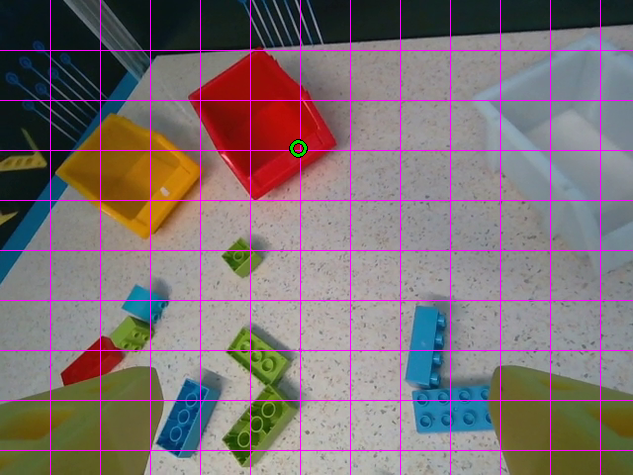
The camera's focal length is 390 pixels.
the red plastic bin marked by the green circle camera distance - 45.2 centimeters
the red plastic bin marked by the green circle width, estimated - 12.5 centimeters
